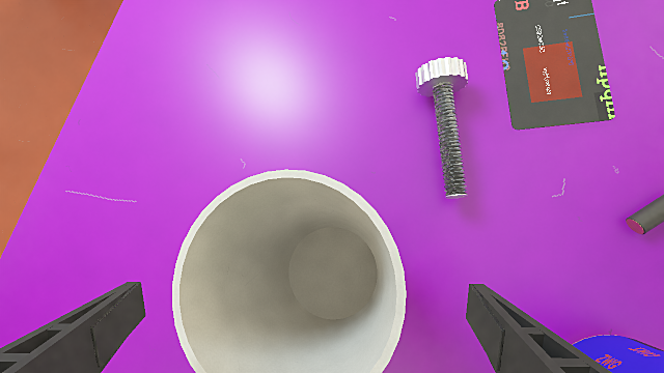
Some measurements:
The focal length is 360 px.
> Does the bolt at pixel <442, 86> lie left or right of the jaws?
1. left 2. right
2
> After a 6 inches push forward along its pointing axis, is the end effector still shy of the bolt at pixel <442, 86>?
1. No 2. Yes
1
